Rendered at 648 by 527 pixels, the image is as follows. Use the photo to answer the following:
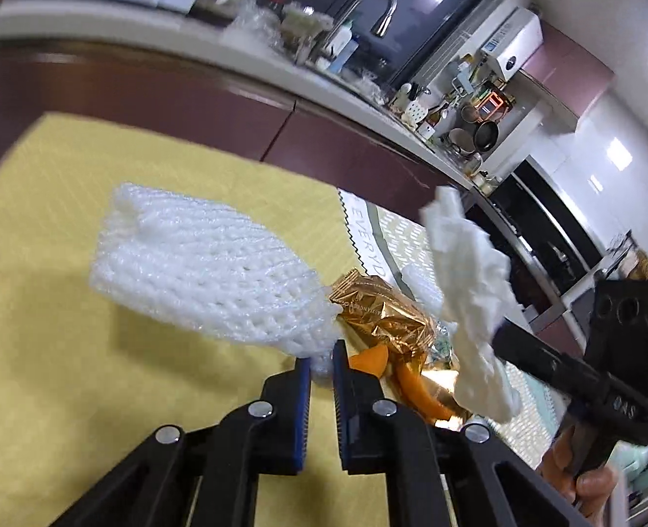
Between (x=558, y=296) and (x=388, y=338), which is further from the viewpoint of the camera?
(x=558, y=296)

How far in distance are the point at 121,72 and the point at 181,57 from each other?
10.0 cm

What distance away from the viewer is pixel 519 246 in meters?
1.55

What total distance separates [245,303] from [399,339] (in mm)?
153

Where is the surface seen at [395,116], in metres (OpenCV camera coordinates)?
(0.332, -0.679, 1.251)

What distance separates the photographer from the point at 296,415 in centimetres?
7.7

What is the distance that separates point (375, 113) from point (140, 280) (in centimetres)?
81.7

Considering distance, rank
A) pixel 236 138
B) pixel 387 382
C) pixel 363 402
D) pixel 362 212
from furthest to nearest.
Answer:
pixel 236 138
pixel 362 212
pixel 387 382
pixel 363 402

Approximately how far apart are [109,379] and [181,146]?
22.4 cm

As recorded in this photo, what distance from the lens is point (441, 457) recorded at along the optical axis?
6.3 centimetres

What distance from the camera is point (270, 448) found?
66mm

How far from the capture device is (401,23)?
4.079 feet

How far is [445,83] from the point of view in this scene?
1549 millimetres

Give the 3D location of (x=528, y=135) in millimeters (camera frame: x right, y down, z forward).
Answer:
(1538, -980, 1743)

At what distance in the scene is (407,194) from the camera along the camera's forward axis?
4.012ft

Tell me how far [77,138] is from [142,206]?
181mm

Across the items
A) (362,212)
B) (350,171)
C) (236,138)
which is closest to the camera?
(362,212)

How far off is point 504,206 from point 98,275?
2.35 m

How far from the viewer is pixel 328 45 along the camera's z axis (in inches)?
37.82

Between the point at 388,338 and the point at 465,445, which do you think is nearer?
the point at 465,445

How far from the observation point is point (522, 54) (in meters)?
1.39

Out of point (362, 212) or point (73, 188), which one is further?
point (362, 212)

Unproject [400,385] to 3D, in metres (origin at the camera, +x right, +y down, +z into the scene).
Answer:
(0.059, 0.093, 0.213)
